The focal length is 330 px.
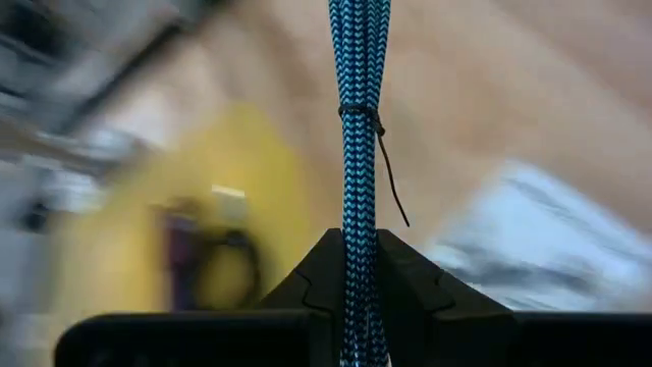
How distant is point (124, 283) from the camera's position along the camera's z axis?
363 millimetres

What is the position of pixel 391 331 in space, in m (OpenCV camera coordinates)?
(0.016, 0.037, 0.084)

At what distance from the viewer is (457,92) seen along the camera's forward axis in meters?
0.26

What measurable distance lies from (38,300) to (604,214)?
596 mm

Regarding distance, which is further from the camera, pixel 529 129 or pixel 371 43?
pixel 529 129

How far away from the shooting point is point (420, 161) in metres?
0.26

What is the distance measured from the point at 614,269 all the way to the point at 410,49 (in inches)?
9.10

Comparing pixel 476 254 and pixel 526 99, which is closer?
pixel 476 254

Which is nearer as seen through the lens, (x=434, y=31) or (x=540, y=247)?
(x=540, y=247)

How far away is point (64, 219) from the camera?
0.48 m

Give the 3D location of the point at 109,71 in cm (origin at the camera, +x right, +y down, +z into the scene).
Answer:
(-39.8, -21.0, 59.2)

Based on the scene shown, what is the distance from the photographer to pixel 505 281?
0.593 ft

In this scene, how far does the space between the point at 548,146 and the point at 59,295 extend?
0.55 meters

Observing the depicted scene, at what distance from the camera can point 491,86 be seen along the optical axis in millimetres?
252

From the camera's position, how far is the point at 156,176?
41.9 cm

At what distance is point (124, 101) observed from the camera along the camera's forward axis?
551 millimetres

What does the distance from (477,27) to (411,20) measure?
0.07m

